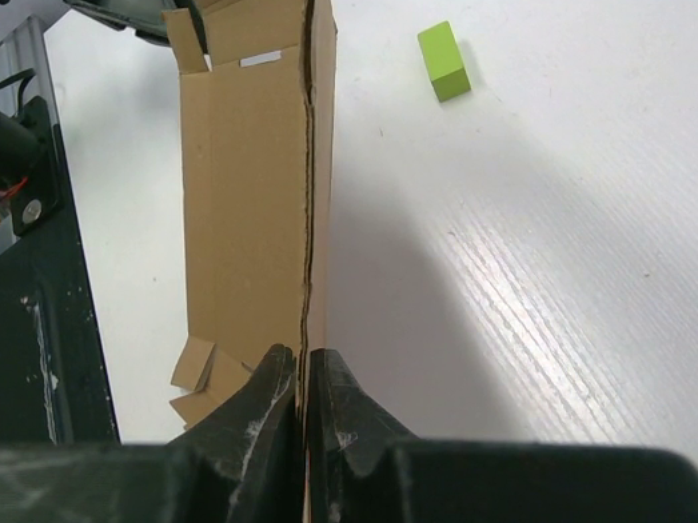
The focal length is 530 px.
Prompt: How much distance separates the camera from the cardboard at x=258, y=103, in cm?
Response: Maybe 28.3 cm.

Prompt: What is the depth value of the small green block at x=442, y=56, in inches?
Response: That's 14.9 in.

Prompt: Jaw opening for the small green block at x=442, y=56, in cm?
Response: Somewhere near 2.5 cm.

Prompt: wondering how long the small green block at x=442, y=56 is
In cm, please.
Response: It comes to about 5.4 cm.

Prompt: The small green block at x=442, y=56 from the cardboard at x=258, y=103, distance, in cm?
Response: That's roughly 17.0 cm.

